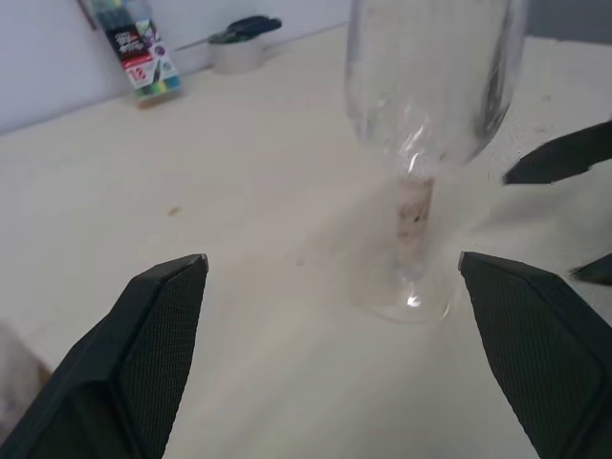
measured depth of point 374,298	239 mm.
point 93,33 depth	538 mm.
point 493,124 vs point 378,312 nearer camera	Point 493,124.
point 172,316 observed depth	78 mm.
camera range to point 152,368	68 mm.
